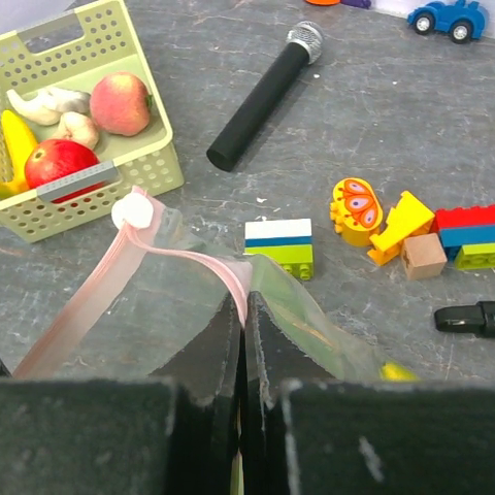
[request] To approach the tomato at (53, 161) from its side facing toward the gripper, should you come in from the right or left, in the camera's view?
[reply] Right
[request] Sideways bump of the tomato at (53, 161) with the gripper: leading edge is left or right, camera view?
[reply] Left
